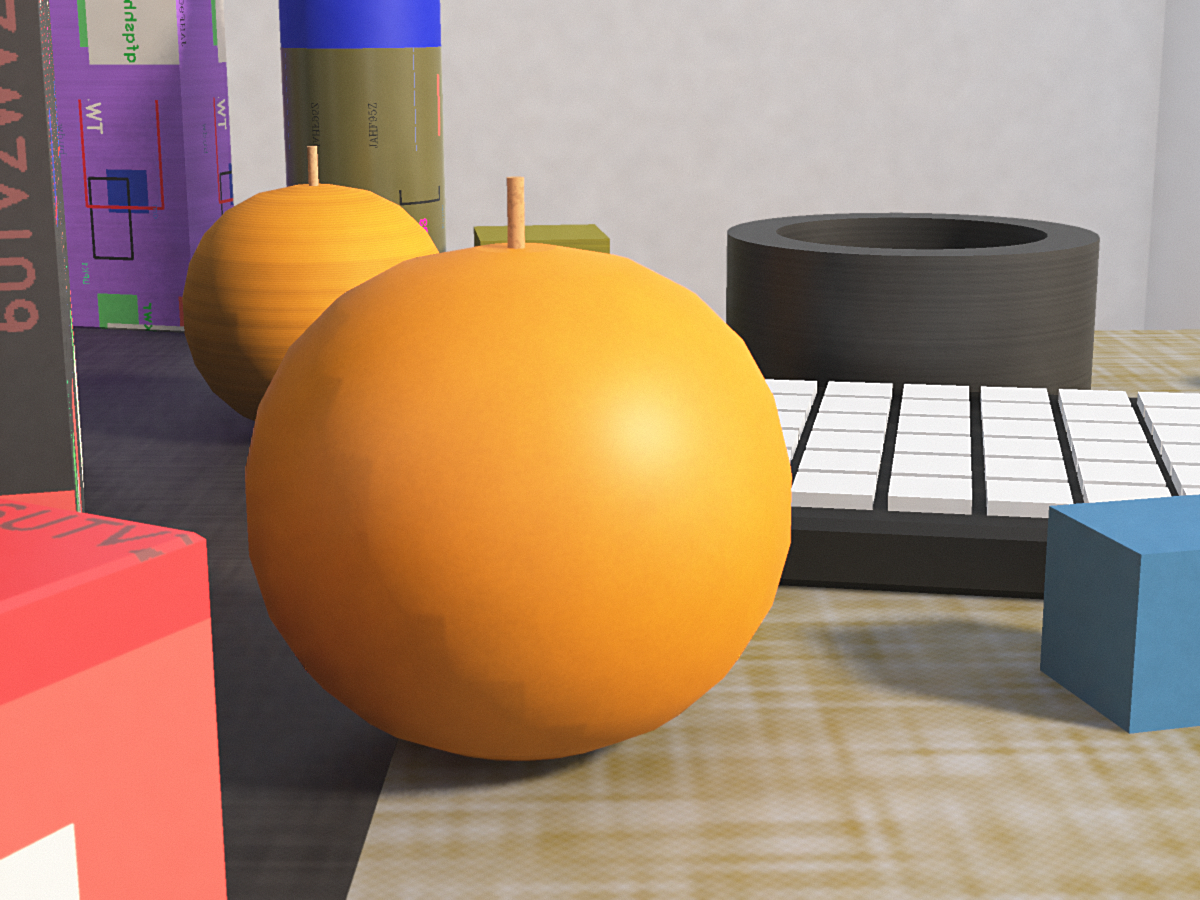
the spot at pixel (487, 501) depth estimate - 9 inches
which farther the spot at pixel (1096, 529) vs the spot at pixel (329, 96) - The spot at pixel (329, 96)
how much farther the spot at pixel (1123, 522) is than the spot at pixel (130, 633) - 5 inches
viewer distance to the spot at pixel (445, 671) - 9 inches
